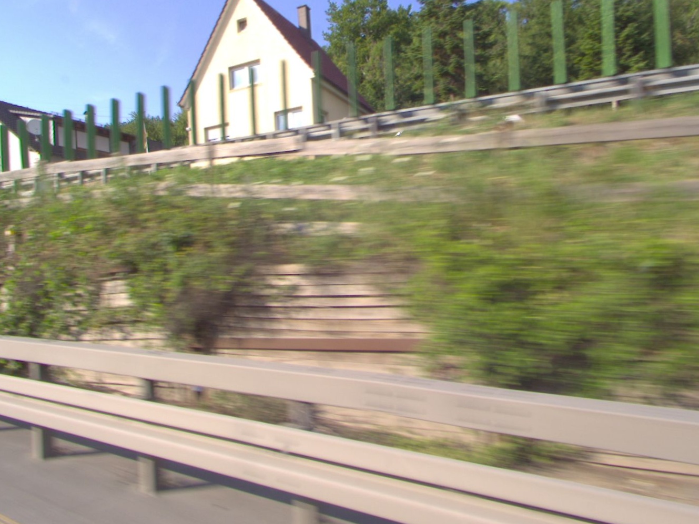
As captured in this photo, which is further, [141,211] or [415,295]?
[141,211]

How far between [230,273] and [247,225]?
57 cm

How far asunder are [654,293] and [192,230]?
14.5 ft

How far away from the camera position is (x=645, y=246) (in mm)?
3383

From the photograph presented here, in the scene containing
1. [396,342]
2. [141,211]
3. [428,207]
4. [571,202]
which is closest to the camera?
[571,202]

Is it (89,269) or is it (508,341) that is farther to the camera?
(89,269)

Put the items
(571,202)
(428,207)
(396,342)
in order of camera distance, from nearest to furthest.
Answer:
(571,202) < (396,342) < (428,207)

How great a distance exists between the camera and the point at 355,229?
202 inches

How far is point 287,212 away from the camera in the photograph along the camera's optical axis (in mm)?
6350

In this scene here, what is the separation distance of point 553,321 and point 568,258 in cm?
55

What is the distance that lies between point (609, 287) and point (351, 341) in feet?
7.12

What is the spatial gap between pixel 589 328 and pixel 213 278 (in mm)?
3505

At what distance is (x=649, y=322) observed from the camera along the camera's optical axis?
3.20m

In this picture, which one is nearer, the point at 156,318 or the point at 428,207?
the point at 428,207

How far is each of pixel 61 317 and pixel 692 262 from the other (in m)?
6.80

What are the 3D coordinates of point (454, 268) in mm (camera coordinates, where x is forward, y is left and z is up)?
(4029, -822, -53)

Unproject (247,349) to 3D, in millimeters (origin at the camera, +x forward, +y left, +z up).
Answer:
(5330, 1038, -865)

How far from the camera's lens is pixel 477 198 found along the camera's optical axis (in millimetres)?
4351

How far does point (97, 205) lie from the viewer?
6058 millimetres

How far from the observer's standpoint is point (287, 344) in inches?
196

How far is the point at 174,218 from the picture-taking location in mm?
5698

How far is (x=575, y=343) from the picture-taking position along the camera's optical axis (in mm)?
3591

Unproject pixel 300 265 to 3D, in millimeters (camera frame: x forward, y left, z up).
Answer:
(4909, 468, -31)
